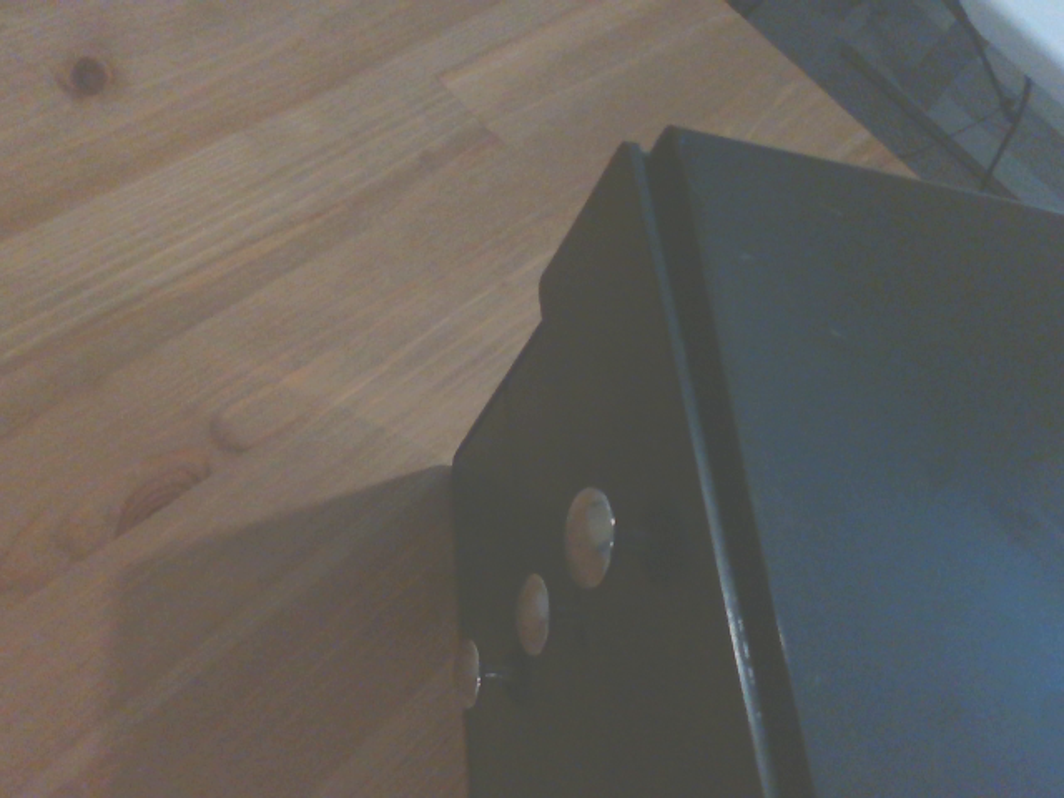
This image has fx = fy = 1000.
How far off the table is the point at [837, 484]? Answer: 6.6 inches
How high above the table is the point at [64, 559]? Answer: 0.0 inches
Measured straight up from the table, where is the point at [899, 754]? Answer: 6.6 inches
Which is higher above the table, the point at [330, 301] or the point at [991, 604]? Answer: the point at [991, 604]
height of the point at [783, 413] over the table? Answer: 6.6 inches
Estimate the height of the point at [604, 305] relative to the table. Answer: 5.5 inches
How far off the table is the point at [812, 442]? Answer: 6.6 inches
